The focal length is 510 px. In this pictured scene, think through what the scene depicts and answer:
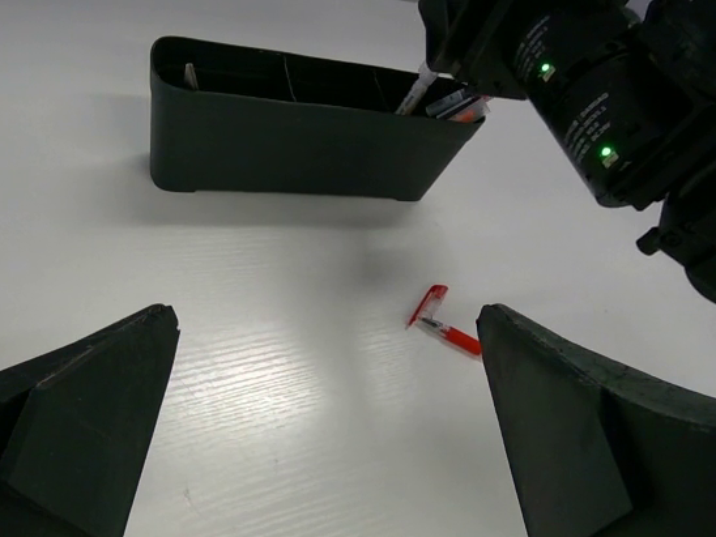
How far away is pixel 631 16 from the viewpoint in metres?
0.249

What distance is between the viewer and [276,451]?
0.298m

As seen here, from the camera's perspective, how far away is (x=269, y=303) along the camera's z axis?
1.145 ft

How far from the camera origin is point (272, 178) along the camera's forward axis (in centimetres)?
38.3

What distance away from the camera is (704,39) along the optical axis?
0.189 m

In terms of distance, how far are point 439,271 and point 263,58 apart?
21.0 cm

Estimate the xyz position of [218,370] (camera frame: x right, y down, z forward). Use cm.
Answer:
(-8.5, 6.2, 31.2)

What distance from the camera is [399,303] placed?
1.272 ft

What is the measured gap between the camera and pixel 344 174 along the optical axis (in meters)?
0.398

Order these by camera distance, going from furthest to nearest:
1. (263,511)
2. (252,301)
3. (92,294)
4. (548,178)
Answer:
(548,178), (252,301), (92,294), (263,511)

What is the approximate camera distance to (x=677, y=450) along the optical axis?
63 mm

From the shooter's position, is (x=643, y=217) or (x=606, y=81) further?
(x=643, y=217)

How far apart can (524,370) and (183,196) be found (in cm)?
31.2

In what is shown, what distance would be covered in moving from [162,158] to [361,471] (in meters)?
0.240

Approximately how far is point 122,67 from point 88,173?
0.122 m

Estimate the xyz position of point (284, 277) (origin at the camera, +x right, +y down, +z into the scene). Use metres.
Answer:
(-0.053, 0.006, 0.364)

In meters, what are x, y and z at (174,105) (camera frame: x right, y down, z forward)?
(-0.110, -0.098, 0.300)

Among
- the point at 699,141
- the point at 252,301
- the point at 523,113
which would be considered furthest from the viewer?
the point at 523,113

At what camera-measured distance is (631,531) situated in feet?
0.247

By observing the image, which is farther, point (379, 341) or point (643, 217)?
point (643, 217)

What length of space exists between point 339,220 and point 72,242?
19.2 cm

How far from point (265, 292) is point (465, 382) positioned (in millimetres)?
157

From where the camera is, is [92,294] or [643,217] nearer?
[92,294]
